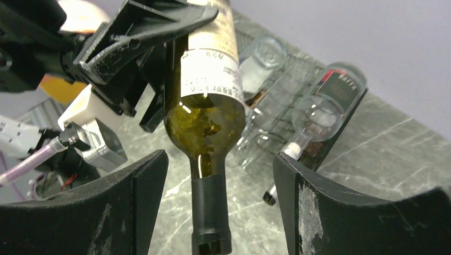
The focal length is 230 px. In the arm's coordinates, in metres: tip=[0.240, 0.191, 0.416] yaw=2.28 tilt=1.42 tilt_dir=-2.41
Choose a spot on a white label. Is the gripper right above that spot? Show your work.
White label: at (210, 69)
Where the gripper would land: (226, 174)
Error right in the image ≈ -0.011 m
Error up in the image ≈ 0.081 m
Image right, in the arm's axes = (cos(yaw), sin(yaw)) = (cos(2.28), sin(2.28)) = (-0.651, 0.759)
Image up, in the arm's axes = (-sin(yaw), cos(yaw)) = (-0.759, -0.651)
Move = error right * image right + error up * image up = -0.011 * (-0.651, 0.759) + 0.081 * (-0.759, -0.651) = (-0.054, -0.061) m
Target = tip + move = (0.240, 0.191) + (-0.054, -0.061) = (0.186, 0.130) m
Distance to move = sqrt((-0.054)^2 + (-0.061)^2) = 0.081 m
Lined up (within 0.02 m)? 0.081 >= 0.02, so no
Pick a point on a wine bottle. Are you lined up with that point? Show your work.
Wine bottle: at (204, 98)
Where the gripper would land: (226, 174)
Error right in the image ≈ -0.015 m
Error up in the image ≈ 0.053 m
Image right, in the arm's axes = (cos(yaw), sin(yaw)) = (cos(2.28), sin(2.28)) = (-0.651, 0.759)
Image up, in the arm's axes = (-sin(yaw), cos(yaw)) = (-0.759, -0.651)
Move = error right * image right + error up * image up = -0.015 * (-0.651, 0.759) + 0.053 * (-0.759, -0.651) = (-0.030, -0.046) m
Target = tip + move = (0.240, 0.191) + (-0.030, -0.046) = (0.210, 0.145) m
Distance to move = sqrt((-0.030)^2 + (-0.046)^2) = 0.055 m
Lined up (within 0.02 m)? 0.055 >= 0.02, so no
